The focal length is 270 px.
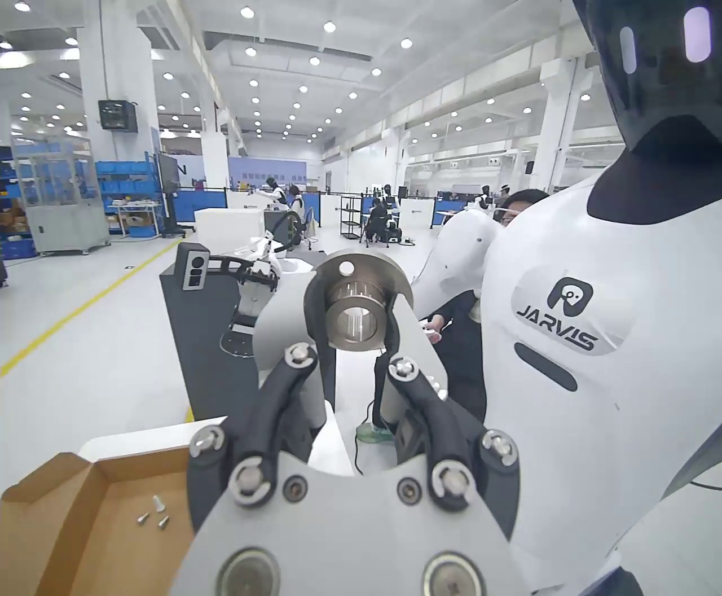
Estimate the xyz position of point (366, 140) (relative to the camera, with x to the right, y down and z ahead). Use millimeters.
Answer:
(383, -4144, 6832)

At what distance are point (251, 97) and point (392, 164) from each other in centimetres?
390.7

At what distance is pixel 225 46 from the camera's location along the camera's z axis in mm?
5501

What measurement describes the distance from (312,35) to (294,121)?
1.97m

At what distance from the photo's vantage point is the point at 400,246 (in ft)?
19.78

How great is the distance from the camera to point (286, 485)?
6.1 cm

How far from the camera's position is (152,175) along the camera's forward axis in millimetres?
5064

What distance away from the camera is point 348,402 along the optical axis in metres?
1.73

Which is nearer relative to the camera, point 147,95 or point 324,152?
point 147,95

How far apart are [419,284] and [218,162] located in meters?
7.69

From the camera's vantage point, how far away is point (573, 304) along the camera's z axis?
0.729ft

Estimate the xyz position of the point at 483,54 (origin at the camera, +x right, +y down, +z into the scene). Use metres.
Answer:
(2.674, -5.001, 5.104)

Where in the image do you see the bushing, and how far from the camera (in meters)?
(352, 316), 0.138 meters

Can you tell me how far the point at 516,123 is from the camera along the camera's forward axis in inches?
236.45

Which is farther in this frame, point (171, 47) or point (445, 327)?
point (171, 47)

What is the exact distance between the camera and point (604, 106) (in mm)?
4562

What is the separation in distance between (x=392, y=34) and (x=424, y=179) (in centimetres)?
318.0

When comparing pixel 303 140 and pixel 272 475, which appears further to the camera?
pixel 303 140
